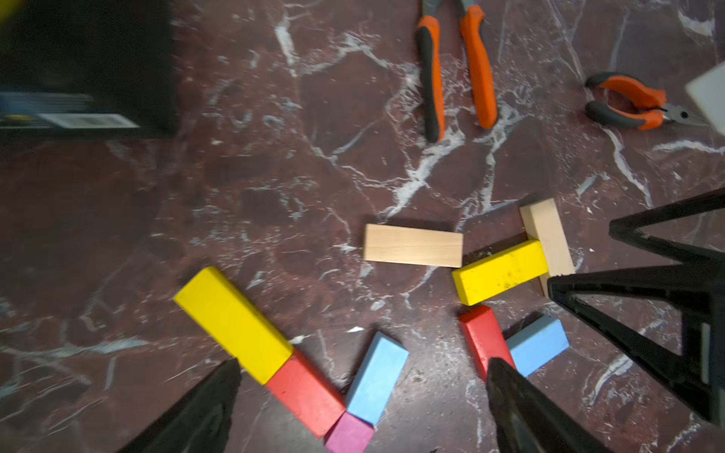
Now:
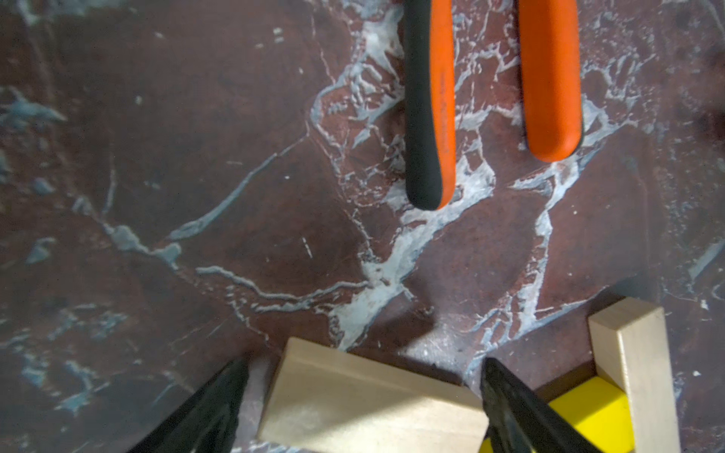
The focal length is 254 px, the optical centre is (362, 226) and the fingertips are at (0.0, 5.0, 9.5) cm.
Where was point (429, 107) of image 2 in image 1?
[433, 102]
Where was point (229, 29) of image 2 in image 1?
[356, 77]
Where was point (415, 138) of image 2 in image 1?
[428, 114]
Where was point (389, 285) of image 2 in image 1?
[418, 181]
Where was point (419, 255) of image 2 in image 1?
[431, 168]
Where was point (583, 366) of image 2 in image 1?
[520, 235]
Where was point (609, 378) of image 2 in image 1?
[532, 237]
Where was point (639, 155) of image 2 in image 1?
[538, 130]
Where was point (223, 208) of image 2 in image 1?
[352, 143]
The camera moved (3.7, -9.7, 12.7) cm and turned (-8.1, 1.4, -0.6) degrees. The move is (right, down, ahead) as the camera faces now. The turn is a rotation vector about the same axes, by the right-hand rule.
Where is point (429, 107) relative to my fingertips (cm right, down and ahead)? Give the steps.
In image 1: (433, 102)
Lens distortion: small, but non-square pixels can throw off triangulation
Depth by eye: about 8.2 cm
Right of the camera: about 2.2 cm
Down from the camera: about -3.6 cm
Offset = (right, down, depth) - fingertips = (2.2, -3.6, 8.2) - (0.0, 5.0, 9.5) = (2.2, -8.6, -1.3) cm
Between the fingers? no
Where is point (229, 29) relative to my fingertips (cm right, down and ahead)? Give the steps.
In image 1: (356, 77)
Lens distortion: small
Without the rotation = (356, 77) rotated by (8.1, -1.4, 0.6) degrees = (351, 24)
Shift in x = 351 - 229 = 122 px
Pixels from centre = 351 - 362 = -11 px
Depth = (focal length * move right - pixels from centre * move ahead) / shift = (254 * 3.7 - (-11) * 12.7) / 122 = (939.8 - (-139.7)) / 122 = 1079.5 / 122 = 8.8 cm
Right of the camera: about -4.6 cm
Down from the camera: about -6.4 cm
Offset = (right, down, depth) - fingertips = (-4.6, -6.4, 8.8) - (0.0, 5.0, 9.5) = (-4.6, -11.4, -0.7) cm
Between the fingers? no
